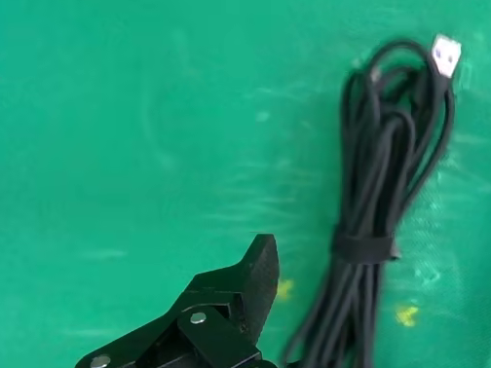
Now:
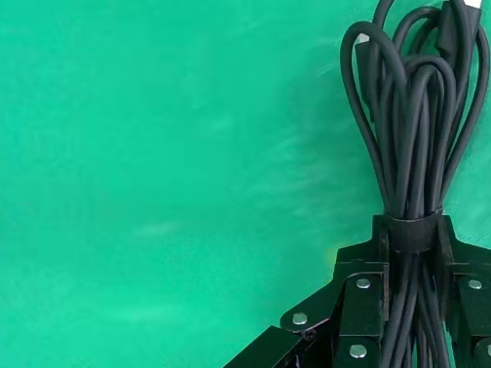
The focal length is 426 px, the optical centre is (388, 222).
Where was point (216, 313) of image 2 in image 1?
hidden
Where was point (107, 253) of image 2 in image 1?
[47, 276]
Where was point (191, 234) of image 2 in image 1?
[132, 258]
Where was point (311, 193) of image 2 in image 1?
[246, 223]
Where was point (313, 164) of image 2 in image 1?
[248, 197]
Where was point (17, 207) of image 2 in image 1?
out of view
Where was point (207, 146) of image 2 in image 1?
[150, 178]
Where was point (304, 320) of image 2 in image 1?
on the gripper
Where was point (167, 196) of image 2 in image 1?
[109, 223]
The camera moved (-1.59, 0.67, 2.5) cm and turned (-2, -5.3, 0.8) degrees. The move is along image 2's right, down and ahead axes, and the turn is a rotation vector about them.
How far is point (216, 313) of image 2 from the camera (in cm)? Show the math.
Match in image 1: hidden, so can't triangulate
Depth ~ 20.1 cm
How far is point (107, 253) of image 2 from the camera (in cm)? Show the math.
Match in image 1: (47, 276)
Lens distortion: small
Without the rotation = (47, 276) rotated by (2, 5.3, -0.8) degrees = (109, 262)
Shift in y = 262 - 253 = 9 px, too small to triangulate
Depth ~ 19.6 cm
